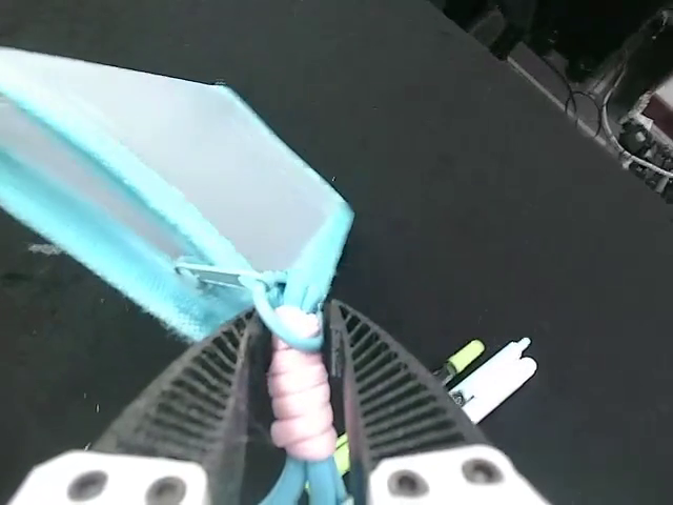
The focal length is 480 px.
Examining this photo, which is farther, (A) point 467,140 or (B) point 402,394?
(A) point 467,140

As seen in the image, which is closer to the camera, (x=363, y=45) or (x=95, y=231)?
(x=95, y=231)

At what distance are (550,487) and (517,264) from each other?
142mm

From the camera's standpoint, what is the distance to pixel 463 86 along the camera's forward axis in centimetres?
38.6

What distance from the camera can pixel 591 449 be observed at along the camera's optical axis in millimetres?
303

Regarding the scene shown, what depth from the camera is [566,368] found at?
0.319 meters

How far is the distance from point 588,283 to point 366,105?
0.679ft

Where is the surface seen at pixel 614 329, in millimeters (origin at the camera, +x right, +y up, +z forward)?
(200, -59, 337)

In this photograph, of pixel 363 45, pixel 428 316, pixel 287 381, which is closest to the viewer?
pixel 287 381

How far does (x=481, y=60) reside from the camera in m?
0.401

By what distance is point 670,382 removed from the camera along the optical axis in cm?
33.2

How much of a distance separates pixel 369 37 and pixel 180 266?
11.90 inches

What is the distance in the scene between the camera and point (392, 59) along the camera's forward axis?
0.380 m

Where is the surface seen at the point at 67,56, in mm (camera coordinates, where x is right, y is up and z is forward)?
(-174, 126, 318)

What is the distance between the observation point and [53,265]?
10.60 inches

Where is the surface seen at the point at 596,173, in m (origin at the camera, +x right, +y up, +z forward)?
(0.214, 0.058, 0.386)

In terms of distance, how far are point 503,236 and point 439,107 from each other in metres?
0.112

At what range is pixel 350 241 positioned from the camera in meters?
0.315

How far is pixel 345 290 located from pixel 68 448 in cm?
17.1

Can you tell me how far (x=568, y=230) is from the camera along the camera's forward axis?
35.9 centimetres

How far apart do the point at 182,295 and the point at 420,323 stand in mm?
193

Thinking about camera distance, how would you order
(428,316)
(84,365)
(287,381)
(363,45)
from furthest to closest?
(363,45)
(428,316)
(84,365)
(287,381)

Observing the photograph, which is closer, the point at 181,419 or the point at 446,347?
the point at 181,419
